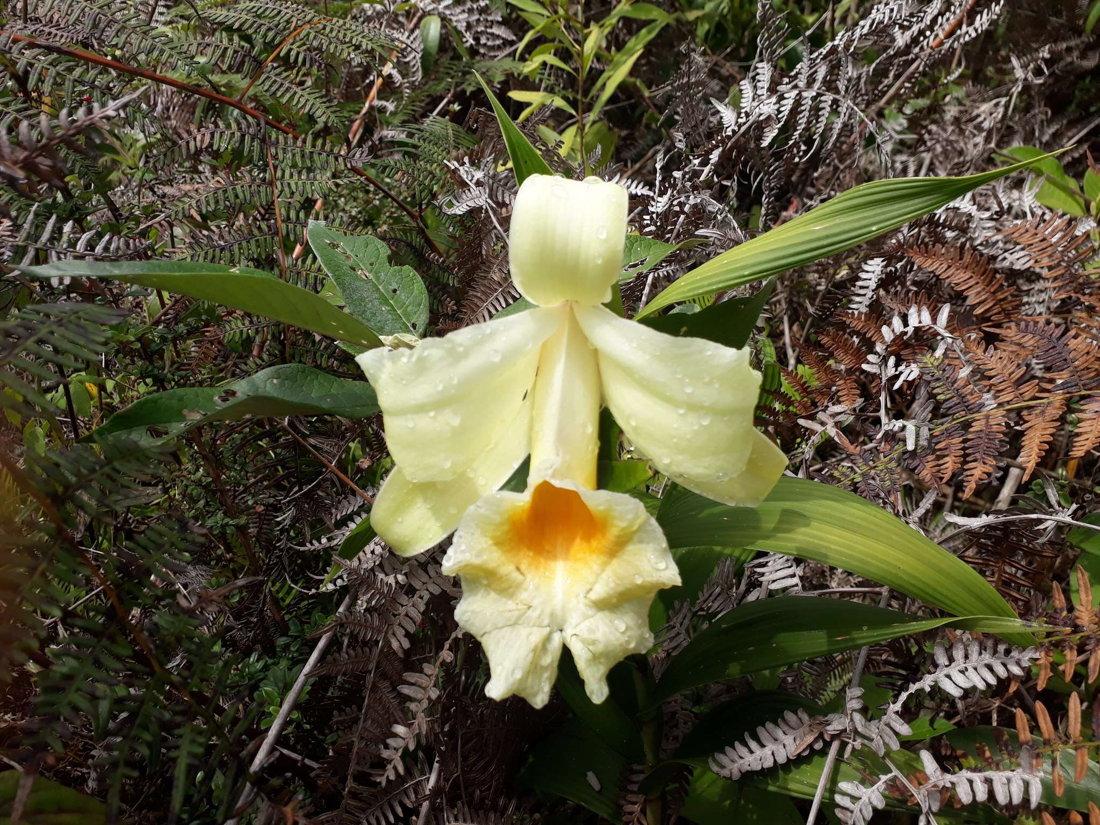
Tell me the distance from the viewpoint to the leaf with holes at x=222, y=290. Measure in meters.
0.268
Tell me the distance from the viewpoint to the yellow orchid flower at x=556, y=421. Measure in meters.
0.282
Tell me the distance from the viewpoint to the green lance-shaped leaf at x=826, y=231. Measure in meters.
0.273
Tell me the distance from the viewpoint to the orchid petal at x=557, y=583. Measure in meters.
0.275
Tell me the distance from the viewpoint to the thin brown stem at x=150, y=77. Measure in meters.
0.386
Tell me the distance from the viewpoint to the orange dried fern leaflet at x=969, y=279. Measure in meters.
0.432
